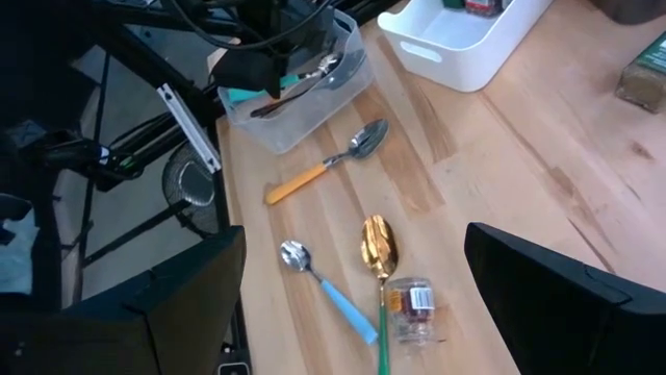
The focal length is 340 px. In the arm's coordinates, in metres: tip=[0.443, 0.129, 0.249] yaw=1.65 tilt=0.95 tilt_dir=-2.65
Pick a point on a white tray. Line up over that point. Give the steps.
White tray: pixel (431, 47)
Where the gripper would land: (479, 319)
Gap right in the image ≈ 0.012 m, after correcting for the viewing angle (in raw pixels, the point is left of the landing spot)
Gap up in the image ≈ 0.264 m
Image right, in the arm's axes = (cos(yaw), sin(yaw)) = (cos(1.65), sin(1.65)) = (-0.079, 0.997)
Image up, in the arm's axes = (-sin(yaw), cos(yaw)) = (-0.997, -0.079)
Move = gap right · image right + gap up · image up = 0.012 · (-0.079, 0.997) + 0.264 · (-0.997, -0.079) = (-0.264, -0.009) m
New position = tip + move = (0.443, 0.129) + (-0.264, -0.009) = (0.179, 0.120) m
Length of the move = √((-0.264)² + (-0.009)²) = 0.264 m
Lined up already (within 0.02 m)? 0.264 ≥ 0.02, so no
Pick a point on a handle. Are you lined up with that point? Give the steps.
Handle: pixel (357, 319)
Where the gripper would land: (479, 319)
Gap right in the image ≈ -0.113 m
Gap up in the image ≈ 0.005 m
Image right, in the arm's axes = (cos(yaw), sin(yaw)) = (cos(1.65), sin(1.65)) = (-0.079, 0.997)
Image up, in the arm's axes = (-sin(yaw), cos(yaw)) = (-0.997, -0.079)
Move = gap right · image right + gap up · image up = -0.113 · (-0.079, 0.997) + 0.005 · (-0.997, -0.079) = (0.004, -0.113) m
New position = tip + move = (0.443, 0.129) + (0.004, -0.113) = (0.447, 0.016) m
Length of the move = √(0.004² + (-0.113)²) = 0.113 m
Lined up (within 0.02 m)? 0.113 ≥ 0.02, so no
